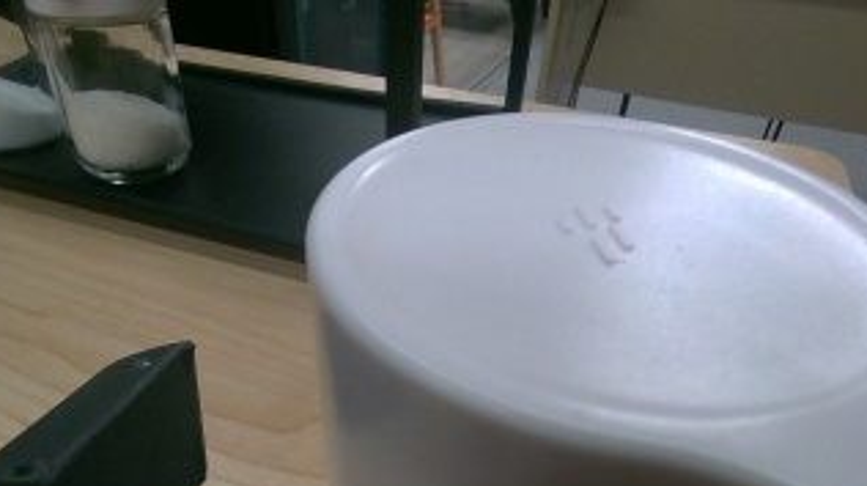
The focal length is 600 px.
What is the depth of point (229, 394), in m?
0.215
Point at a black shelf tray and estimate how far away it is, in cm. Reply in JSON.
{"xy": [283, 130], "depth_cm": 37.3}
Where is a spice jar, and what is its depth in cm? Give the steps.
Location: (105, 37)
Opposite edges: (59, 95), (175, 75)
Span in the image = √((175 − 59)² + (95 − 75)²) = 118 px
True span ≈ 5.4 cm
Depth = focal length × true span / span in the image = 600 × 5.4 / 118 = 27.5 cm
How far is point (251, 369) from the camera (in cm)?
22.5
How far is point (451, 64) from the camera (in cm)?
261.7
